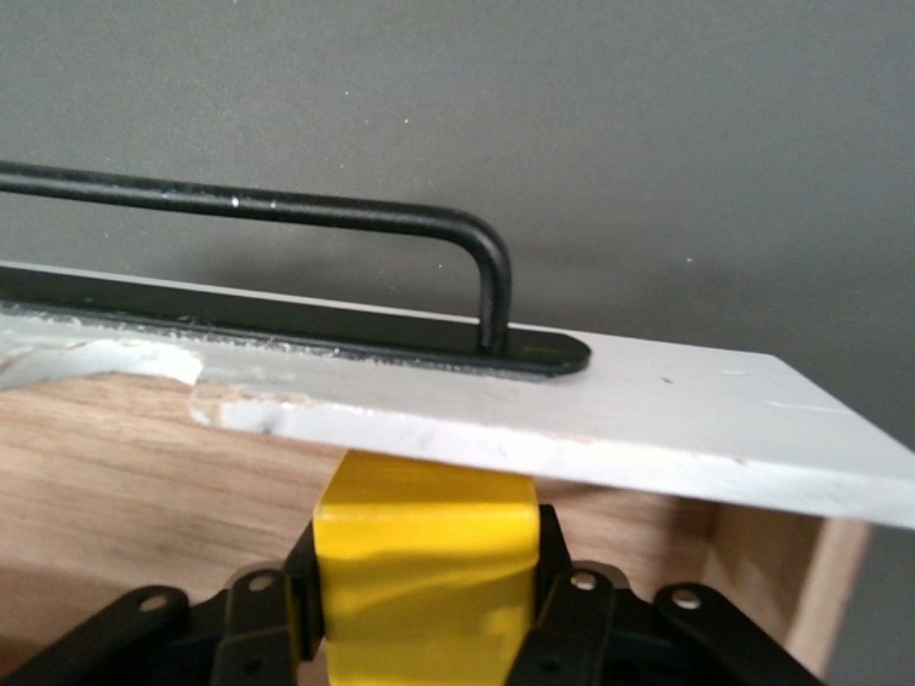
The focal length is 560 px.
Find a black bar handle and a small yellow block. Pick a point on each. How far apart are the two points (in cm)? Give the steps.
Black bar handle: pixel (455, 227), depth ≈ 12.2 cm
Small yellow block: pixel (426, 546), depth ≈ 12.2 cm
Difference across the image ≈ 7.1 cm
Depth difference = 12.2 − 12.2 = 0.0 cm
Distance = √(difference across the image² + depth difference²) = √(7.1² + 0.0²) = 7.1 cm
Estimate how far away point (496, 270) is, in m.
0.124
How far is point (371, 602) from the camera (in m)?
0.125
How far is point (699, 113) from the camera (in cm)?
24.7
